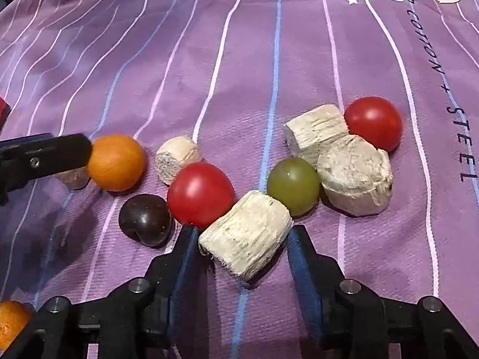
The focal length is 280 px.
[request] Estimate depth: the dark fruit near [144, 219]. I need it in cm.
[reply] roughly 12.6 cm
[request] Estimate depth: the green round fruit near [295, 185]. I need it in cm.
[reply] roughly 12.1 cm
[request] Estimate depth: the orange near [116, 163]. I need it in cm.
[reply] roughly 14.5 cm
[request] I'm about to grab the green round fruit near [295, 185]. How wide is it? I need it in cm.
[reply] roughly 2.5 cm
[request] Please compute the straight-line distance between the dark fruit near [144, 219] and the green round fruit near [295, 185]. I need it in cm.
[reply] roughly 7.2 cm
